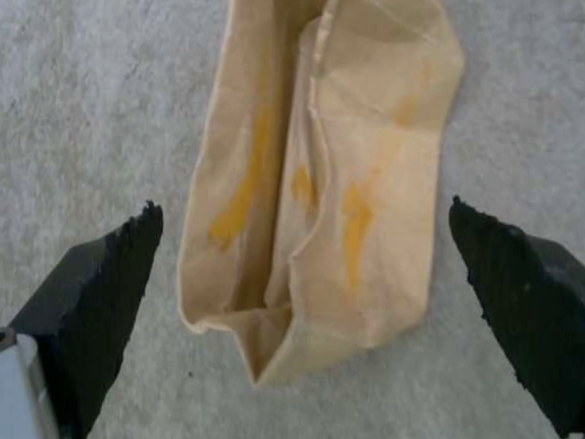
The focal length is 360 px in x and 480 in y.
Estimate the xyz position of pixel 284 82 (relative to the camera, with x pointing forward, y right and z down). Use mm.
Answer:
(202, -5, -58)

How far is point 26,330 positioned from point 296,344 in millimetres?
93

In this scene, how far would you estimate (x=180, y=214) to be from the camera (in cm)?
25.0

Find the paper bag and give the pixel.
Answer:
(323, 175)

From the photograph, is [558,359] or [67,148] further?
[67,148]

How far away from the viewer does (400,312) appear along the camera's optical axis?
0.183 meters

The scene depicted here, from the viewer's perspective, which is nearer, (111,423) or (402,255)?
(402,255)

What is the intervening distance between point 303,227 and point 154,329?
0.128m

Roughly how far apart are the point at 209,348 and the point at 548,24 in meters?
0.239

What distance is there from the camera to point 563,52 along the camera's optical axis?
0.185m

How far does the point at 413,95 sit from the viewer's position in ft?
0.629

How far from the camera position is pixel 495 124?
0.634ft

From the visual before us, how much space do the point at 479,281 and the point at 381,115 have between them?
10.2cm

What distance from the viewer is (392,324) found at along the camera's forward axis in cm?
18.0

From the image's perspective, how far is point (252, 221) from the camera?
192 millimetres

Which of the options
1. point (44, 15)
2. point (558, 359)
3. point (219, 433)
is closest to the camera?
point (558, 359)

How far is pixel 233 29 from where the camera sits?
16.8 cm

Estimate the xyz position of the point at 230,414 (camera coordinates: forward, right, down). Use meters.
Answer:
(0.235, -0.041, 0.096)
